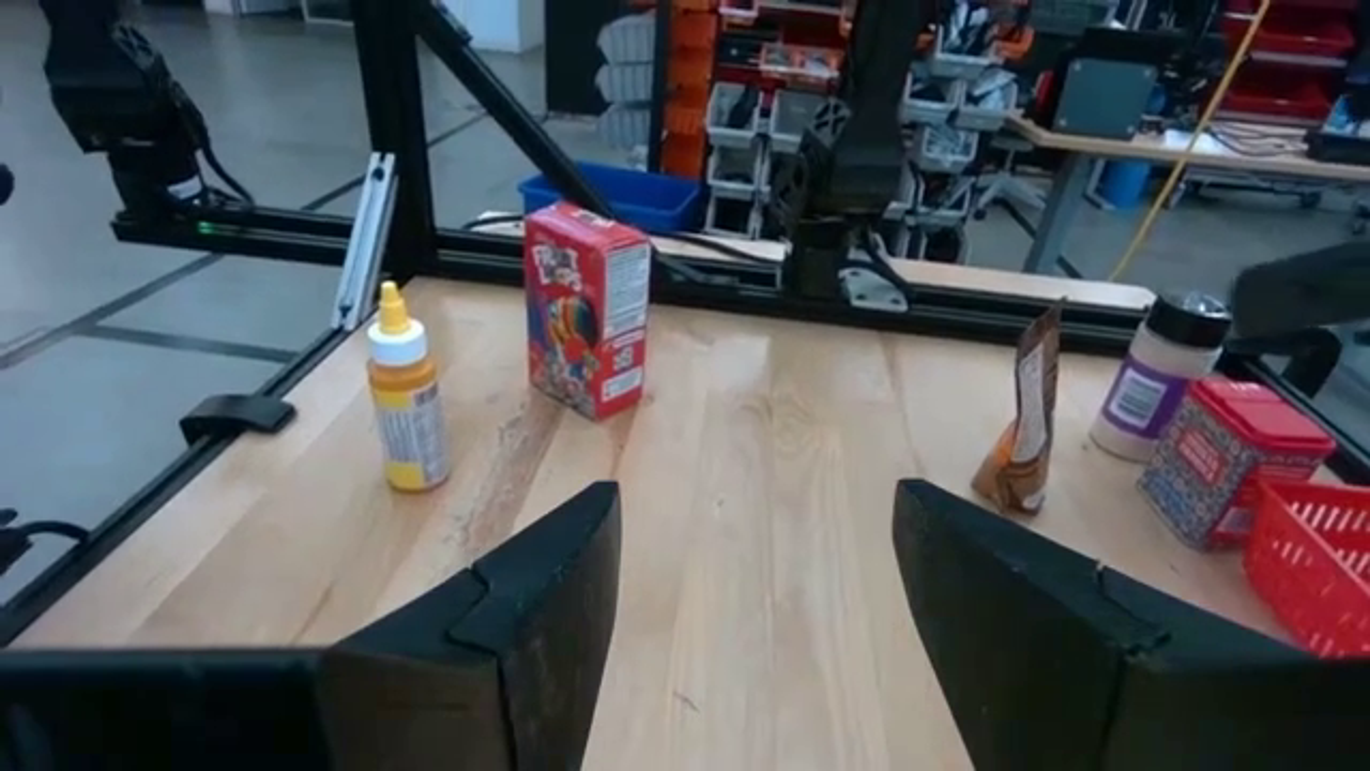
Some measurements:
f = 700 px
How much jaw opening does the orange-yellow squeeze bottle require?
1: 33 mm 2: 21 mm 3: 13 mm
1
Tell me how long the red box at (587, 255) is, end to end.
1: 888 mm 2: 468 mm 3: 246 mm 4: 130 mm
4
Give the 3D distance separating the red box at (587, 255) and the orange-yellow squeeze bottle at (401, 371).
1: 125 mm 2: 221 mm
1
